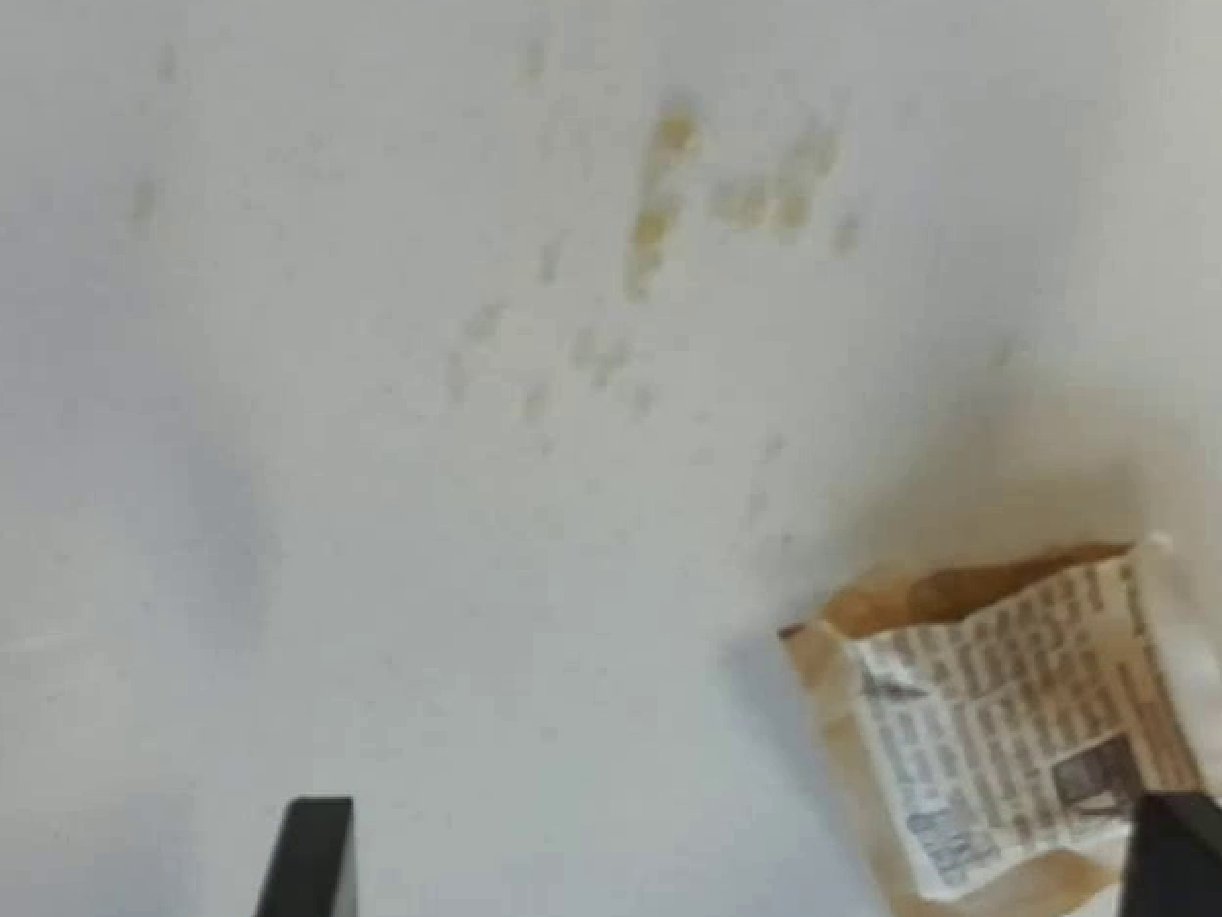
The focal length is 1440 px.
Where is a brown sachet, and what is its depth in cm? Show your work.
Position in the image: (989, 749)
Edge pixels: (839, 797), (1209, 649)
Span in pixels = √((1209 − 839)² + (797 − 649)²) = 399 px
Actual span ≈ 5.1 cm
Distance from the camera = focal length × actual span / span in pixels = 1440 × 5.1 / 399 = 18.4 cm
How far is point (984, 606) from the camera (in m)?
0.182
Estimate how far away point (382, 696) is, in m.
0.184
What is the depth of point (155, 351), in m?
0.171
